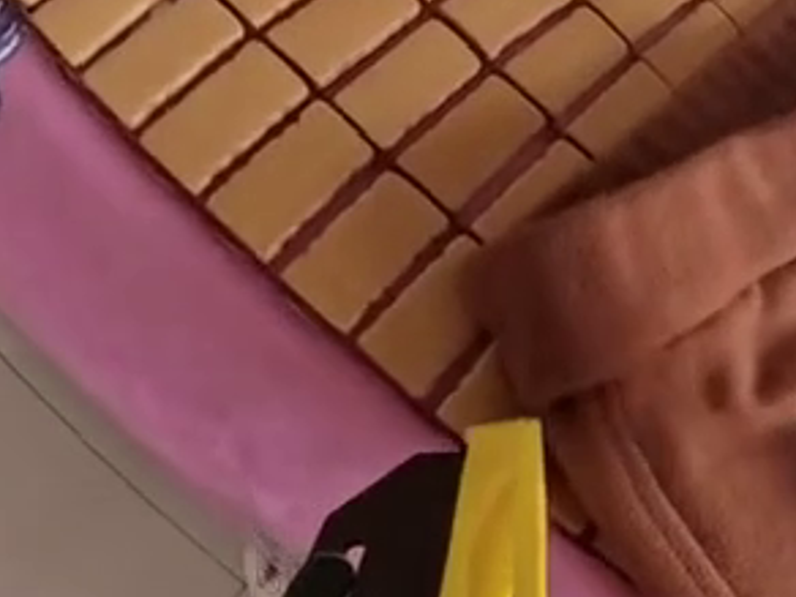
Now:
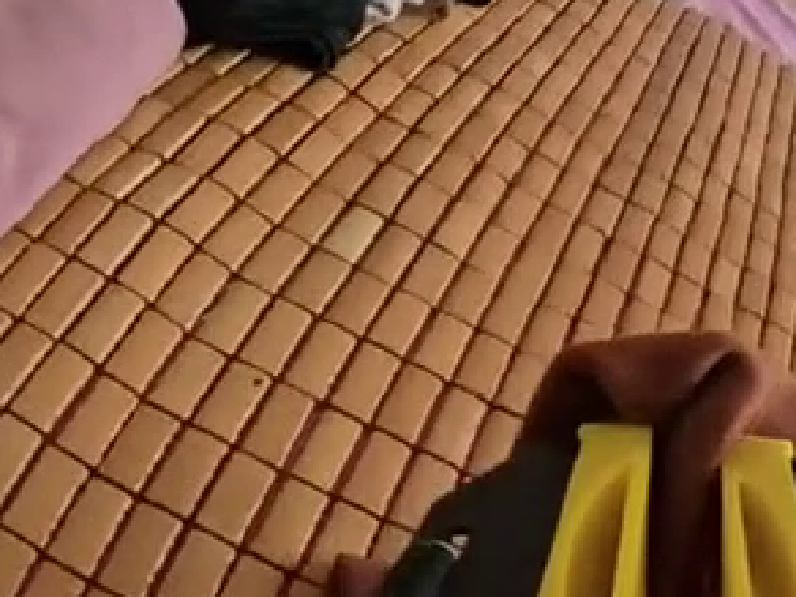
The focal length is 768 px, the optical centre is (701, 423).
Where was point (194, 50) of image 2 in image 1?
out of view
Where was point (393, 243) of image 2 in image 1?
out of view
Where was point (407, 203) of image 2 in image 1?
out of view
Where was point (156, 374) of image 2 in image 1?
out of view
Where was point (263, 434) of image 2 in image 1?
out of view
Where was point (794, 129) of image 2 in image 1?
out of view
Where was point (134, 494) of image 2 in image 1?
out of view
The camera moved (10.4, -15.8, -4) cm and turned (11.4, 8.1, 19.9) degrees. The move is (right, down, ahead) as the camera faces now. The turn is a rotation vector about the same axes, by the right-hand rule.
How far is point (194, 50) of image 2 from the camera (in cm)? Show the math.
Match in image 1: out of view, so can't triangulate
Estimated depth ~ 42.1 cm
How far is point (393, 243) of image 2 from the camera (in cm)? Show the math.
Match in image 1: out of view, so can't triangulate
Estimated depth ~ 43.4 cm
